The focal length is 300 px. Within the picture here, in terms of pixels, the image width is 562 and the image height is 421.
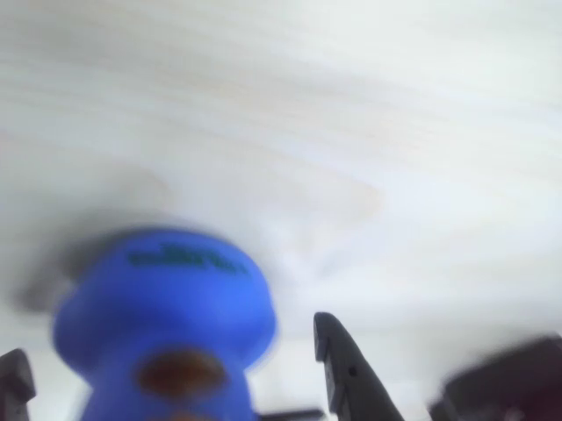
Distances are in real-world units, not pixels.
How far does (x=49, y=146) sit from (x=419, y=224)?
0.403ft

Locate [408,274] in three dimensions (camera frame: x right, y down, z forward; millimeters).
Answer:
(64, 18, 127)

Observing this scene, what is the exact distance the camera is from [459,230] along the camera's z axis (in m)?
0.119

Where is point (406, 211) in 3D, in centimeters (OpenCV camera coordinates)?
(5.4, -0.7, 11.0)

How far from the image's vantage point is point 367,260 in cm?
12.1

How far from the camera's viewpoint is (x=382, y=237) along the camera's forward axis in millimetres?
115

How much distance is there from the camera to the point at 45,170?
0.087 metres

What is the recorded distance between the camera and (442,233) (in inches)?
4.65

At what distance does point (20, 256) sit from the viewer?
101 millimetres

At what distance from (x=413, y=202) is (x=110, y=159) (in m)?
0.100

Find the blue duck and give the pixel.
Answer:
[162, 298]

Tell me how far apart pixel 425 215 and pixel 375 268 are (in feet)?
0.091

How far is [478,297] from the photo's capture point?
14.1 cm

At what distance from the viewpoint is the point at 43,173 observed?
88 mm
